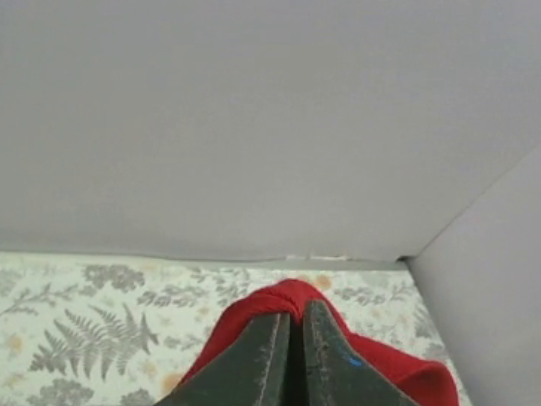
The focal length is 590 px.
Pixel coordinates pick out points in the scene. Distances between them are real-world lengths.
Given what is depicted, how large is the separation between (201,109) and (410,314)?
0.558 meters

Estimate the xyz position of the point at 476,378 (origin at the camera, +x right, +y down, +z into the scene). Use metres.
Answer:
(0.354, 0.301, 0.967)

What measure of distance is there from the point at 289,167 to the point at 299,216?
0.123 metres

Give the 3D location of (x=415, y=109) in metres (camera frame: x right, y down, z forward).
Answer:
(0.191, -0.123, 0.766)

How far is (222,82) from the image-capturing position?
25.15 inches

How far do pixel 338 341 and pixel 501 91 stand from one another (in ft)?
2.513

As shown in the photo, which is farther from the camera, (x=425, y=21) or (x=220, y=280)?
(x=220, y=280)

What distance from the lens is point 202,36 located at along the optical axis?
1.921ft

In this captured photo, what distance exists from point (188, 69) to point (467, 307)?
0.664m

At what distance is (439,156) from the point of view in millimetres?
869

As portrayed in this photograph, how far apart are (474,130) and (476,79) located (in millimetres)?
109

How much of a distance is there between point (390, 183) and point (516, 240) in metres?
0.243

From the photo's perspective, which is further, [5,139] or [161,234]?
[161,234]

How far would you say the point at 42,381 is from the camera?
64.1 centimetres

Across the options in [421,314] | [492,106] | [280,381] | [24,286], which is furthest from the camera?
[421,314]

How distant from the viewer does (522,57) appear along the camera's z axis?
29.27 inches

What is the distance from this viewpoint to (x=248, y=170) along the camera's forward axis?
0.766 meters

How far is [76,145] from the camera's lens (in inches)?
25.50

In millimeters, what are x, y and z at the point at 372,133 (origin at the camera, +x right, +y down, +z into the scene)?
(136, -93, 781)

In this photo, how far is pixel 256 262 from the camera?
0.916m

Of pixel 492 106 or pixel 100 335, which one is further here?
pixel 492 106

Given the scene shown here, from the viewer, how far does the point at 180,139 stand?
27.05 inches

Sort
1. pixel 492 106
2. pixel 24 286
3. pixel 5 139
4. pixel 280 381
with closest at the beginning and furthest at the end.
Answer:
pixel 280 381 < pixel 5 139 < pixel 24 286 < pixel 492 106
